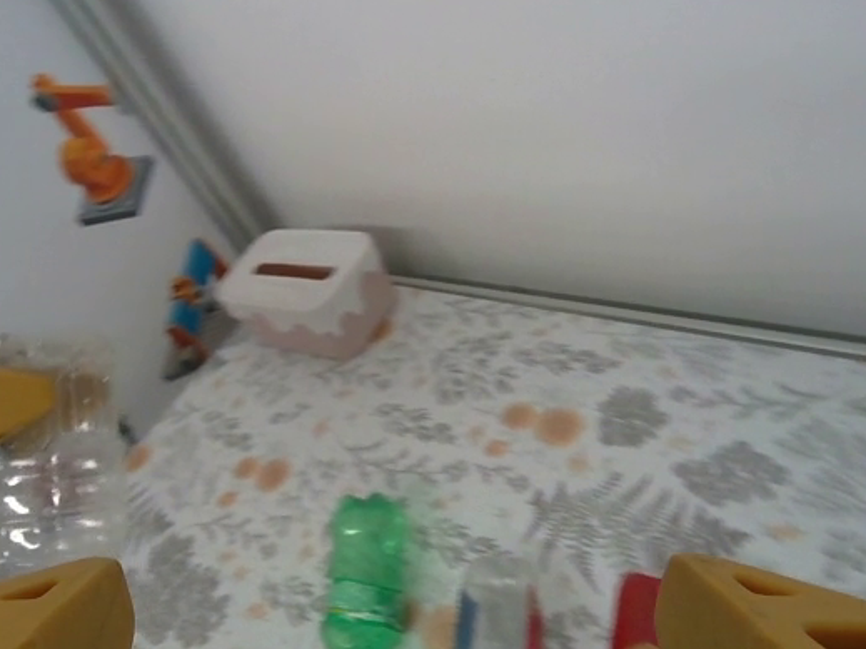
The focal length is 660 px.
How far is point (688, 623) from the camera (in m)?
0.09
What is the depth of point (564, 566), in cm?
48.8
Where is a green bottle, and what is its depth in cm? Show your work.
Position in the image: (364, 611)
Edges: (327, 604), (404, 610)
Apparent size = √((404 − 327)² + (610 − 604)²) = 77 px
Actual size ≈ 5.7 cm
Depth = focal length × actual size / apparent size = 660 × 5.7 / 77 = 48.9 cm
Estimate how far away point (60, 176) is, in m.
0.76
